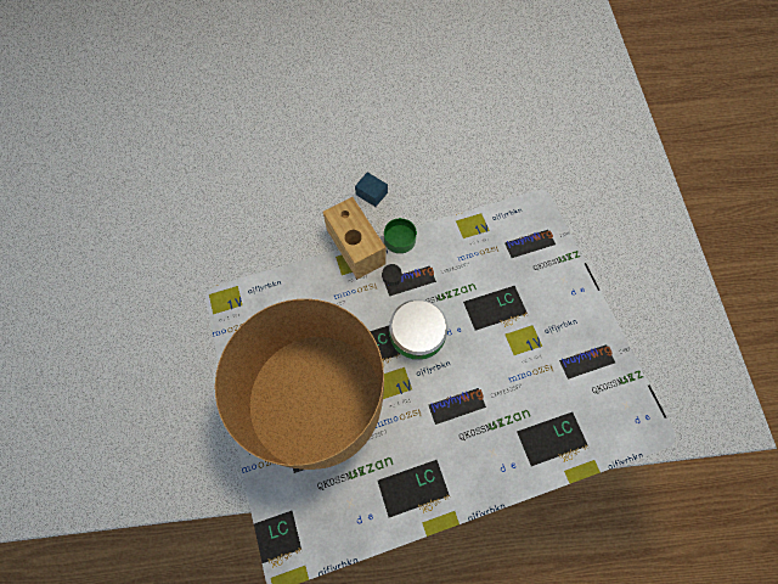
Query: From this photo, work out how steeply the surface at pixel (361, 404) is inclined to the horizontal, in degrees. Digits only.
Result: 0
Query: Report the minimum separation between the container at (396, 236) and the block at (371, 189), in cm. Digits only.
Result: 4.6
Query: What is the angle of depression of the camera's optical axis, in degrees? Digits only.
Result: 68
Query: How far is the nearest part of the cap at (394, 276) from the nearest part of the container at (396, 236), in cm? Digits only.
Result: 2.6
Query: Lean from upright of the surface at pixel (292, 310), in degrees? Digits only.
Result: 1
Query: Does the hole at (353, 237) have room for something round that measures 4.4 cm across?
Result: No
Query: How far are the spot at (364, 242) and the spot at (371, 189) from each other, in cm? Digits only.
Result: 12.0
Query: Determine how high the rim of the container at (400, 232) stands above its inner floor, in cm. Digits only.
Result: 2.1
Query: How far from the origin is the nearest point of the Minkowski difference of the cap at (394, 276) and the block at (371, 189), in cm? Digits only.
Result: 11.4
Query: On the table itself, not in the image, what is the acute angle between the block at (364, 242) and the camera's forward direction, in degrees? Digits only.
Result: 29
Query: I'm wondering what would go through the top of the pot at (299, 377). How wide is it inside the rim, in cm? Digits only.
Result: 19.7
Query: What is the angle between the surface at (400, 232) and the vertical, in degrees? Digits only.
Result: 89
